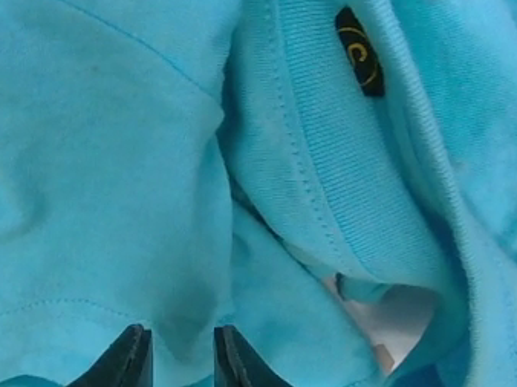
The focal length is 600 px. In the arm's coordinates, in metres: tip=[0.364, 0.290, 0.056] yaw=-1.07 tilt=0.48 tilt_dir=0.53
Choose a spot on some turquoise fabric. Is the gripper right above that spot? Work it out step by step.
Turquoise fabric: at (13, 123)
Where the gripper would land: (181, 325)
Offset right in the picture: about -0.034 m
Offset up in the picture: about 0.053 m
Picture right, in the arm's axes = (cos(yaw), sin(yaw)) = (cos(-1.07), sin(-1.07)) = (0.480, -0.877)
Picture up, in the arm's axes = (-sin(yaw), cos(yaw)) = (0.877, 0.480)
Move = offset right * picture right + offset up * picture up = -0.034 * (0.480, -0.877) + 0.053 * (0.877, 0.480) = (0.030, 0.055) m
Target = tip + move = (0.364, 0.290) + (0.030, 0.055) = (0.394, 0.345) m
Distance to move = sqrt(0.030^2 + 0.055^2) = 0.063 m
Lined up (within 0.02 m)? 0.063 >= 0.02, so no
